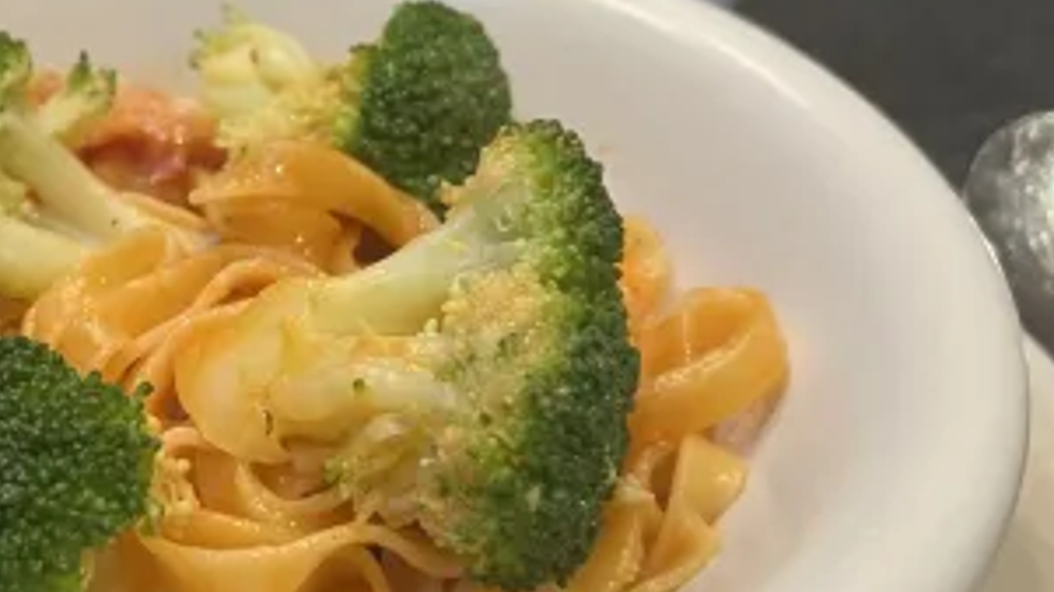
Input: Along the viewing direction, how far away is pixel (982,502)?
Output: About 0.297 meters.
Input: Along the viewing direction, how far away is the broccoli floret located at (460,366)?
Output: About 0.307 meters.
Input: Along the viewing direction, how far away is pixel (274,211)?
Output: About 0.353 meters.
